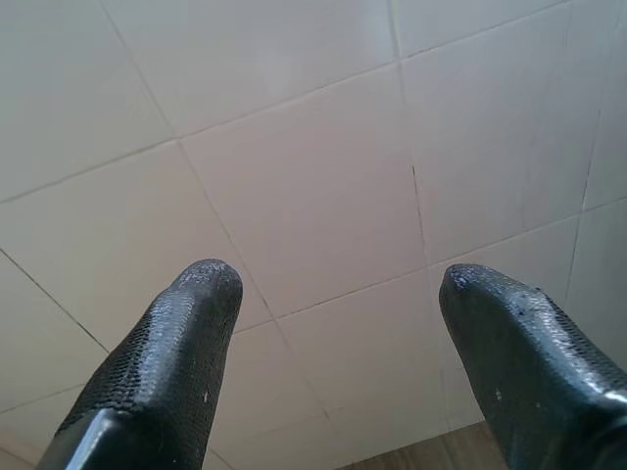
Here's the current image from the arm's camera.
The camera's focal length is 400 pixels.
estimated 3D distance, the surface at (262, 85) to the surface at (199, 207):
127 mm
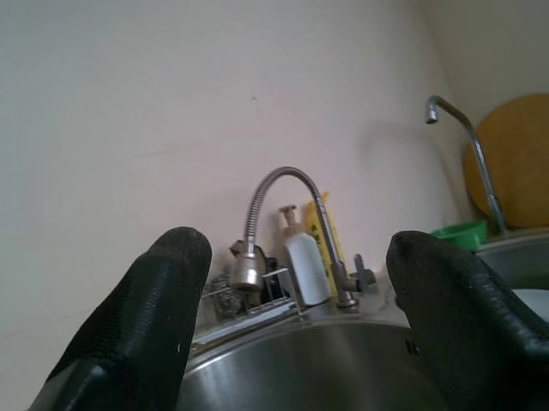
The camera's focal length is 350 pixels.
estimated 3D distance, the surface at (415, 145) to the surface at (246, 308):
558 mm
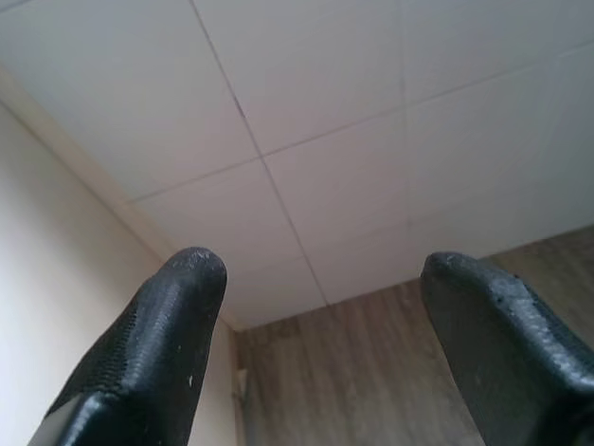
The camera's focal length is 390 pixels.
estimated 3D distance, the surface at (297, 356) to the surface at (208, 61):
637 mm
